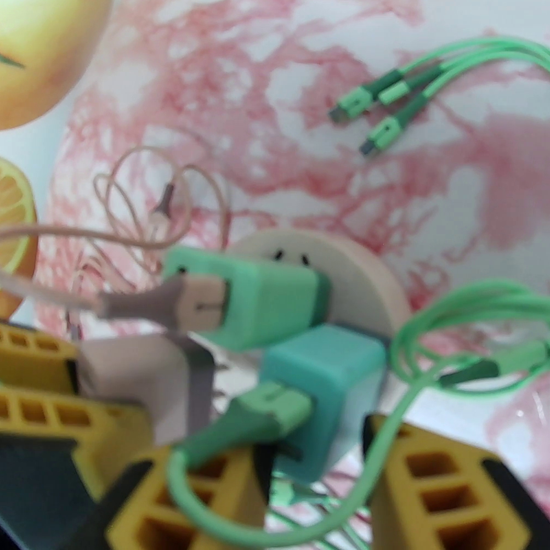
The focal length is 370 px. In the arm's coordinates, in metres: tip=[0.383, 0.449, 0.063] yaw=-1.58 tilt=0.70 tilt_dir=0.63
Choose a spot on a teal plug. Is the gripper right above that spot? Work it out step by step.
Teal plug: pixel (323, 383)
Spot straight below the gripper: (326, 436)
Gap right in the picture ≈ 0.000 m
Gap up in the picture ≈ 0.016 m
Picture right, in the arm's axes = (cos(yaw), sin(yaw)) = (cos(-1.58), sin(-1.58)) = (-0.009, -1.000)
Picture up, in the arm's axes = (-sin(yaw), cos(yaw)) = (1.000, -0.009)
Move = gap right · picture right + gap up · picture up = 0.000 · (-0.009, -1.000) + 0.016 · (1.000, -0.009) = (0.016, 0.000) m
New position = tip + move = (0.383, 0.449) + (0.016, 0.000) = (0.399, 0.449) m
Distance to move = √(0.016² + 0.000²) = 0.016 m
Lined up (within 0.02 m)? 0.016 < 0.02, so yes
